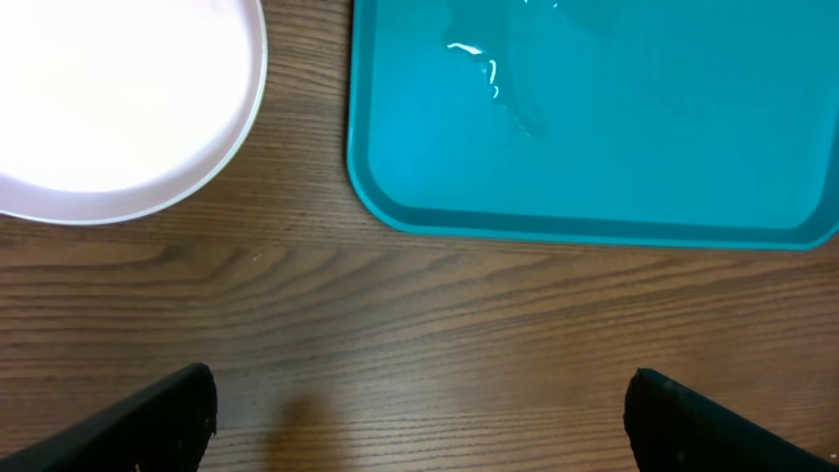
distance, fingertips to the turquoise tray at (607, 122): 271 mm
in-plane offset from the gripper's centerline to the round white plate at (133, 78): left 155 mm, up 49 mm
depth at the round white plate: 228 mm
